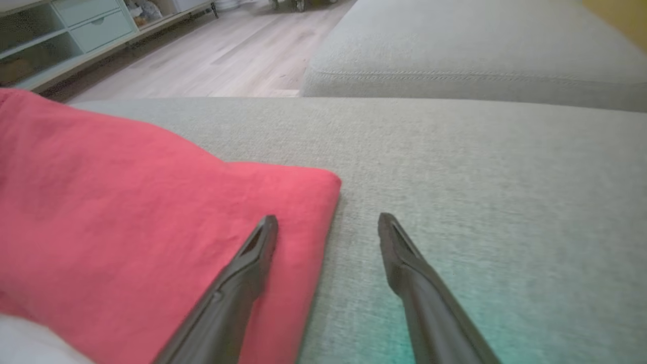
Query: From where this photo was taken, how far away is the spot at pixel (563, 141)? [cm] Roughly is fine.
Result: 18 cm
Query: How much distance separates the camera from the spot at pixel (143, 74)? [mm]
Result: 1570 mm
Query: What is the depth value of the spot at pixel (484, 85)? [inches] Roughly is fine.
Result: 14 in
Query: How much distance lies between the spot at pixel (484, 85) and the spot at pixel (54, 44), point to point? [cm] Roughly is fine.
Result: 234 cm
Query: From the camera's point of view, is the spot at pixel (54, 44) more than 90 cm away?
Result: Yes
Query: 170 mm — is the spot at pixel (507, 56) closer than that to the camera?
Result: No
